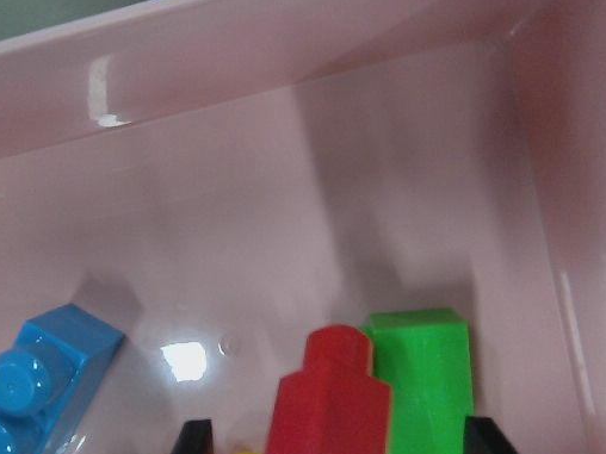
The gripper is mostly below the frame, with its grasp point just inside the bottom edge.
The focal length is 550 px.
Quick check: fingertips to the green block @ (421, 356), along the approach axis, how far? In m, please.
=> 0.068m.
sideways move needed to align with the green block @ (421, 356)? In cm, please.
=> 3.9cm to the right.
